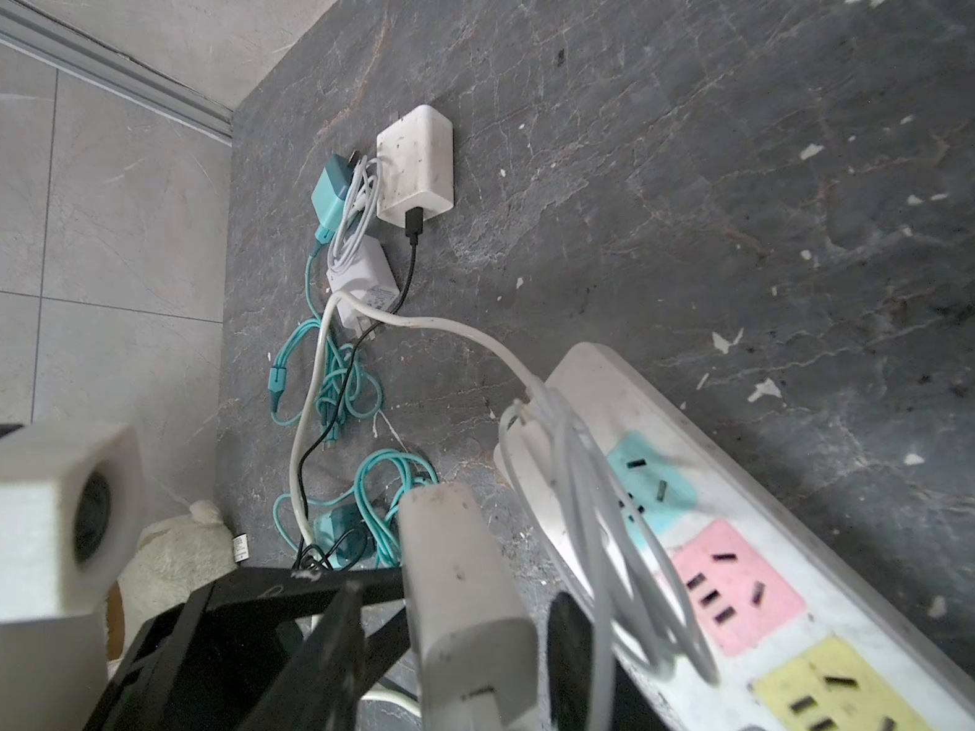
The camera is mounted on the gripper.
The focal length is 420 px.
Jaw opening for the white plug at pixel (417, 140)? A rough figure will do. Tell me briefly.

About 55mm, judging by the image.

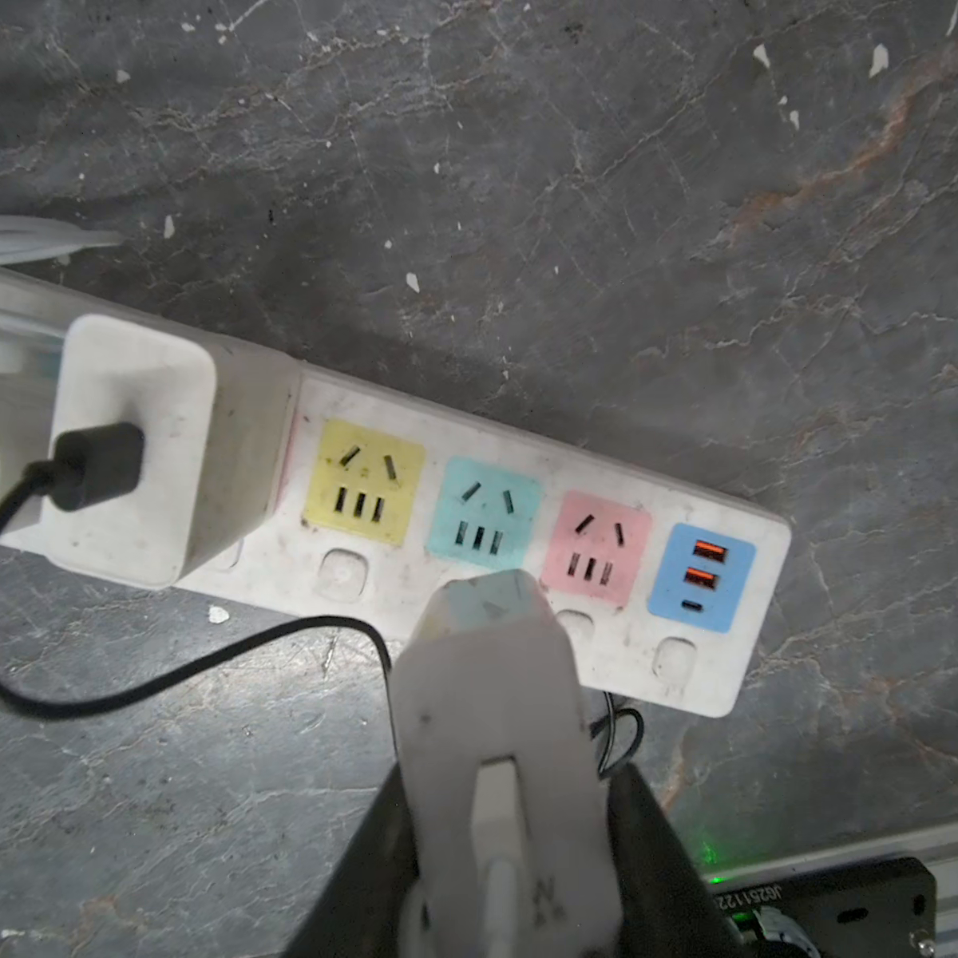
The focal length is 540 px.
Jaw opening for the free yellow socket? A rough figure will do. Tell me briefly.

About 34mm, judging by the image.

